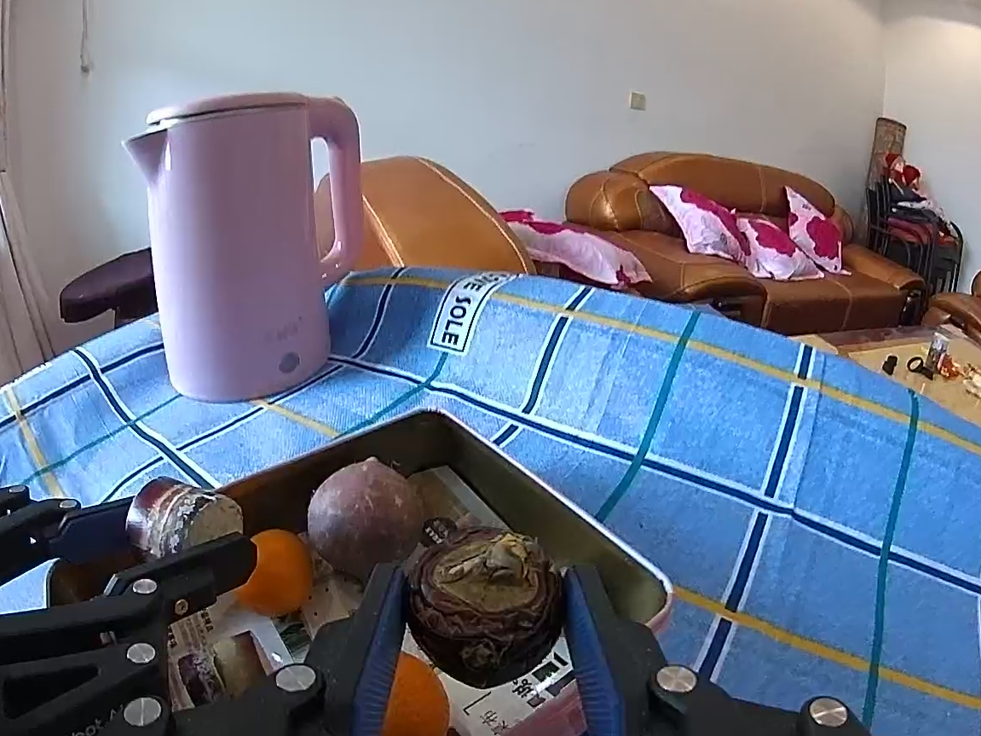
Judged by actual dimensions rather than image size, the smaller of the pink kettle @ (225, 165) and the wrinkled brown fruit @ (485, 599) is the wrinkled brown fruit.
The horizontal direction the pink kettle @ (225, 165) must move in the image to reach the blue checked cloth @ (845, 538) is right.
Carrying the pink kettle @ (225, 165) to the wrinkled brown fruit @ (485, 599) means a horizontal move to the right in the frame.
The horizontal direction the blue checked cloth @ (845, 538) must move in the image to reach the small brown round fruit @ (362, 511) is left.
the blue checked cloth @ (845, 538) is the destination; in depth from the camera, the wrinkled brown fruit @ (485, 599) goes farther
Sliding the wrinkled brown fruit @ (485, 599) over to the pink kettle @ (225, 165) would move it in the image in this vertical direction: up.
